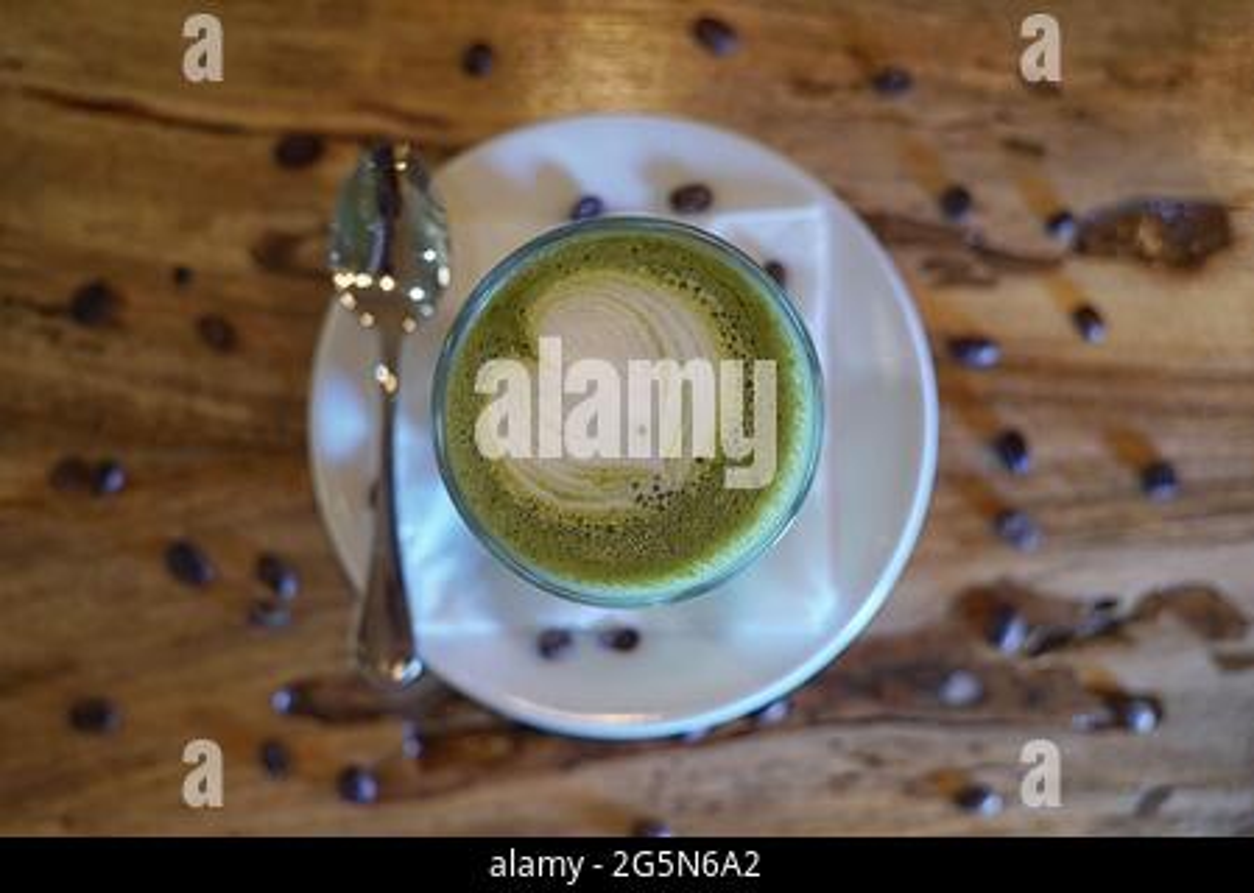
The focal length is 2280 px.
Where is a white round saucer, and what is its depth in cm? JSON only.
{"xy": [758, 601], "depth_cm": 53.6}
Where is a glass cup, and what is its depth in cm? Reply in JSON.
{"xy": [707, 252], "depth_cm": 52.3}
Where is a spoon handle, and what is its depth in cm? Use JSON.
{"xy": [384, 562], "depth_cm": 53.8}
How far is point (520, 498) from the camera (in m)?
0.52
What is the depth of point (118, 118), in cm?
58.0
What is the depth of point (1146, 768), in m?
0.56
